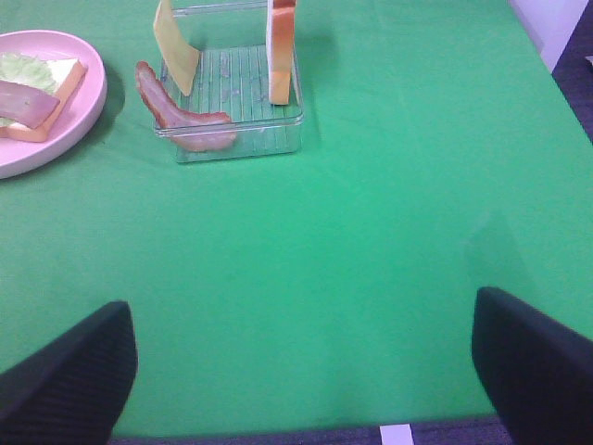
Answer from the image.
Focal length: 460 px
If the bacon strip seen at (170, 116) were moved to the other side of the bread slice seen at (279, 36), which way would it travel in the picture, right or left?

Right.

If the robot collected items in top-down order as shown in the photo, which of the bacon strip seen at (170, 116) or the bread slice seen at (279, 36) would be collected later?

The bacon strip.

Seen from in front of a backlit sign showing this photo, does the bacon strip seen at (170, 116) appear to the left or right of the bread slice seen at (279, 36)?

Left.

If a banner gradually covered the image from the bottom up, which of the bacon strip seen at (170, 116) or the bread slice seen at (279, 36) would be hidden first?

The bacon strip.

